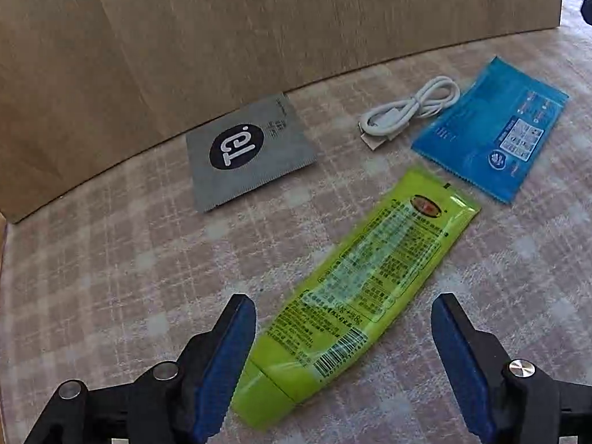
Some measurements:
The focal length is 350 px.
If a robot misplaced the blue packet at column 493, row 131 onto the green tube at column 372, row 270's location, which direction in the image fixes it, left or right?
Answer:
right
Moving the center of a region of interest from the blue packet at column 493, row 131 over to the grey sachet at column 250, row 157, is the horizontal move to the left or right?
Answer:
left
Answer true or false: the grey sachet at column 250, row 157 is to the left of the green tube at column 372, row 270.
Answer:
true
